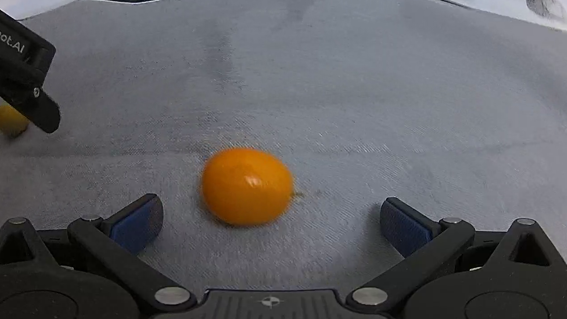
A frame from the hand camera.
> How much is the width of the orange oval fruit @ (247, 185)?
About 4.1 cm.
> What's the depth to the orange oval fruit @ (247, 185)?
13.2 cm or so.
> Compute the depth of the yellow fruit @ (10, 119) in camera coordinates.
It's roughly 18.1 cm from the lens.
